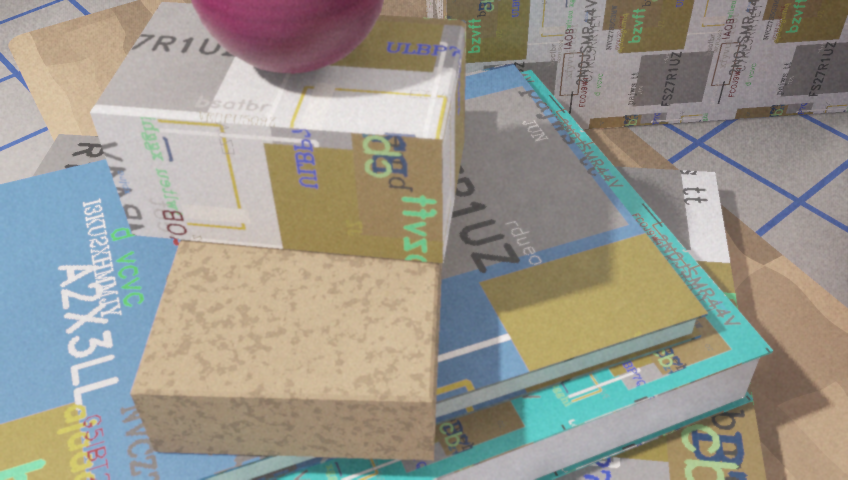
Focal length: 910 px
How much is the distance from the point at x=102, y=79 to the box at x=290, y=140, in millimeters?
about 235 millimeters
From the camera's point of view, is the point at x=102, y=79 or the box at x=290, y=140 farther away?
the point at x=102, y=79
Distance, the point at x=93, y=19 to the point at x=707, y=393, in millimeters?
about 331 millimeters
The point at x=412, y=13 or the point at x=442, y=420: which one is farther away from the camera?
the point at x=412, y=13
